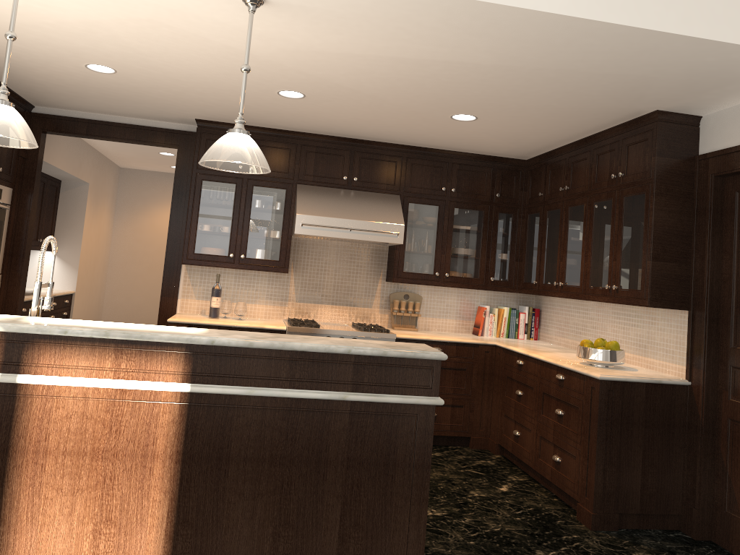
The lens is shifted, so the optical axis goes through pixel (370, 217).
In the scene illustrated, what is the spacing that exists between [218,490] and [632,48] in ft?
8.93

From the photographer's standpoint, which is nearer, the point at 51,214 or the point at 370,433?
the point at 370,433

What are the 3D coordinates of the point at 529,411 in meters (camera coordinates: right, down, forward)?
(1.19, 1.46, 4.78)

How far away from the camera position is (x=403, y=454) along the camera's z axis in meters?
2.61

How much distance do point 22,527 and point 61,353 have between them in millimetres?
635

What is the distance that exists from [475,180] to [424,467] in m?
3.67

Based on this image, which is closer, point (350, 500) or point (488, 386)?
point (350, 500)

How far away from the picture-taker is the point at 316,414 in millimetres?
2560

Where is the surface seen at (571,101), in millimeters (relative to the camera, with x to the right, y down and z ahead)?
(1278, -735, 4052)

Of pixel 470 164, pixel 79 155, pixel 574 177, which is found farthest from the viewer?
pixel 79 155

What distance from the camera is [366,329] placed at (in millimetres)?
5528

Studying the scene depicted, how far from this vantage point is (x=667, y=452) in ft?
12.9

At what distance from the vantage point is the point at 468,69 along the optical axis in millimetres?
3606

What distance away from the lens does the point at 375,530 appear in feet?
8.43

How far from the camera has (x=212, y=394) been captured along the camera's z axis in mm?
2484

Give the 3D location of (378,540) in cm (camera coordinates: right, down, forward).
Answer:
(3, 130, 257)

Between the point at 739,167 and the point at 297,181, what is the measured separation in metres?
3.38

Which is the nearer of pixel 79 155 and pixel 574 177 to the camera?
pixel 574 177

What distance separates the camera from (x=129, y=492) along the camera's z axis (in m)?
2.41

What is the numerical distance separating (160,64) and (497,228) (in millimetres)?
3325

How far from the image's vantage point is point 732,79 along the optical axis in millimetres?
3412

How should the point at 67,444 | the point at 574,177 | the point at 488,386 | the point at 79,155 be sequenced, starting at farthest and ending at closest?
1. the point at 79,155
2. the point at 488,386
3. the point at 574,177
4. the point at 67,444

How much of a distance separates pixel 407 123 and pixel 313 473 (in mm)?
3079
